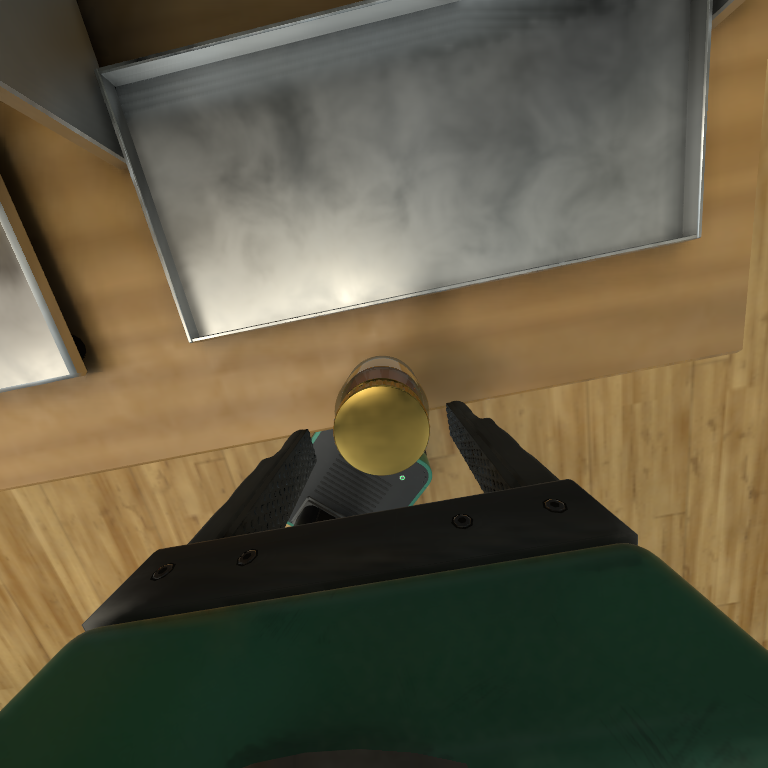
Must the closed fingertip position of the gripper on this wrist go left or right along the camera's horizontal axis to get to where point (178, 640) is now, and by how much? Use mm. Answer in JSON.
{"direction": "left", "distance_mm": 33}

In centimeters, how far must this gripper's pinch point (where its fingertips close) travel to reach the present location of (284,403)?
15.5

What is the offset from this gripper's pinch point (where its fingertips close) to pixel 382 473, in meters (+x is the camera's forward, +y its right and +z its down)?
(0.006, 0.002, 0.029)

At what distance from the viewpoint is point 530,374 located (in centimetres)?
29.1

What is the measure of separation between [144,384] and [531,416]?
133.5cm

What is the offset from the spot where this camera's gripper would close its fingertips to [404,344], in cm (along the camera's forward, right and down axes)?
(10.1, 2.4, -7.3)

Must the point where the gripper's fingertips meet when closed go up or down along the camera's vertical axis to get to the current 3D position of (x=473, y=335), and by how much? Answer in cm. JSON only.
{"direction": "up", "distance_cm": 8.2}

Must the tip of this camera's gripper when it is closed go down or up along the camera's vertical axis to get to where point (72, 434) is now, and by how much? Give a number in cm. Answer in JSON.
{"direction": "down", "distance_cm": 2.4}

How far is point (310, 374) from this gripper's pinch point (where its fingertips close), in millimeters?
137

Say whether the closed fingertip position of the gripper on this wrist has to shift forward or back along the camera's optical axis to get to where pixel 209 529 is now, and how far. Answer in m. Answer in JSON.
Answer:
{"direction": "back", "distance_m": 0.088}

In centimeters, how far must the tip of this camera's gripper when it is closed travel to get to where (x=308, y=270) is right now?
17.7

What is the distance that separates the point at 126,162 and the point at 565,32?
378mm

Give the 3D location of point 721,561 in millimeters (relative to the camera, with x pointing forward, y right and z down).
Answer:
(1421, 1737, 914)

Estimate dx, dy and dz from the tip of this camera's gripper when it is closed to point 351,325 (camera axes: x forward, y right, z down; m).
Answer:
(0.096, -0.030, -0.091)

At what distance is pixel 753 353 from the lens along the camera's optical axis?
1.186 metres

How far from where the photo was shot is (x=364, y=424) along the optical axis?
181 millimetres

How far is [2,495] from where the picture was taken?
1.334 m

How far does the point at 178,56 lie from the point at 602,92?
348 mm

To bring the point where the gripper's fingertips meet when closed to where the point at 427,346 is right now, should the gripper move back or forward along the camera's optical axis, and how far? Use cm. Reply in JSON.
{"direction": "forward", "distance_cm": 10.1}

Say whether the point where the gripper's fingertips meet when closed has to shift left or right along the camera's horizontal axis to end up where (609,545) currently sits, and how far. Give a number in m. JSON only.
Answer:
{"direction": "right", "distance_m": 0.044}
